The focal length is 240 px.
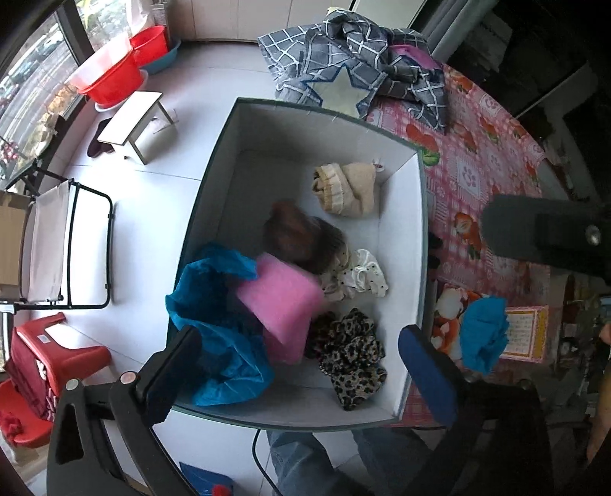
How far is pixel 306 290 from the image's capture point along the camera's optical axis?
0.195 metres

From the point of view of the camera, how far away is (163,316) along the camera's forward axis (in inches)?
28.22

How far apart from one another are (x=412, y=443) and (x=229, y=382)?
42.4cm

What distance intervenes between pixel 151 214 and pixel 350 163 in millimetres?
800

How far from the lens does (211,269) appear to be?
0.579 feet

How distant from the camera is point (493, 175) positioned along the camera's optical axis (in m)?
0.377

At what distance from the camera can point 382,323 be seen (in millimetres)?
245

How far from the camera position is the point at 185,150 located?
2.698 ft

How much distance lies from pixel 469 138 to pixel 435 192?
24.9 centimetres

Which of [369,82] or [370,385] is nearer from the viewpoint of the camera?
[370,385]

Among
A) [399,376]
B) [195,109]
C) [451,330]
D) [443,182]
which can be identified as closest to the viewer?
[399,376]

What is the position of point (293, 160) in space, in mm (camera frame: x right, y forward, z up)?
(-8, 285, 130)

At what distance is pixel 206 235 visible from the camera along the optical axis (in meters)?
0.208

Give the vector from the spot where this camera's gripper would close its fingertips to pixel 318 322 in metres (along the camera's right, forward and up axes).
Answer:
(0.020, 0.113, -0.032)

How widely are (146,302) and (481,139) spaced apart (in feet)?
3.783

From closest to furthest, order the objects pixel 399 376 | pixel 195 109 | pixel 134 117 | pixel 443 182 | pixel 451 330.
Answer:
pixel 399 376 → pixel 451 330 → pixel 443 182 → pixel 134 117 → pixel 195 109

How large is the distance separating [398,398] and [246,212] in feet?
0.842

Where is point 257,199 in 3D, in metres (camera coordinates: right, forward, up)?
(-0.051, 0.272, 0.073)

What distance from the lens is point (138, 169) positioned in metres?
0.776

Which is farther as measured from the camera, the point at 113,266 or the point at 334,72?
the point at 113,266

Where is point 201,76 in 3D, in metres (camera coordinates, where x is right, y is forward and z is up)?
(-0.532, 0.893, 0.990)

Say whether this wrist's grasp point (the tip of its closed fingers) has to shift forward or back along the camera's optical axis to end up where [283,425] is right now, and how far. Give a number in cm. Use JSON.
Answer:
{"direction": "forward", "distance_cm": 2.1}

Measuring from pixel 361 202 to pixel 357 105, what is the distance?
0.650 feet

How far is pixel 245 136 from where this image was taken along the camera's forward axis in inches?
9.66

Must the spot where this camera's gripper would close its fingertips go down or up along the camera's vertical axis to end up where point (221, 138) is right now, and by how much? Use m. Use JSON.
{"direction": "up", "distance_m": 0.140}

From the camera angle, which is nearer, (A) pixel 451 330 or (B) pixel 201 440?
(A) pixel 451 330

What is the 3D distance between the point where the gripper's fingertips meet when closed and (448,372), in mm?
85
